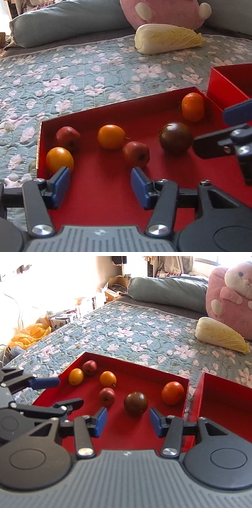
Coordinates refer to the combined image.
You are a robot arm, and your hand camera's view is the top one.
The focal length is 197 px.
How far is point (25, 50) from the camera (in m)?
0.669
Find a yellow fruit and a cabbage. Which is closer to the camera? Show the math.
Yellow fruit: pixel (59, 160), depth: about 21.2 cm
Cabbage: pixel (169, 39), depth: about 44.9 cm
Depths: 21.2 < 44.9
Answer: yellow fruit
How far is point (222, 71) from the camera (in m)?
0.247
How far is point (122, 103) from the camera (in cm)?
27.2
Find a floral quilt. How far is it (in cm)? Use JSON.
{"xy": [37, 97], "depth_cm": 38.3}
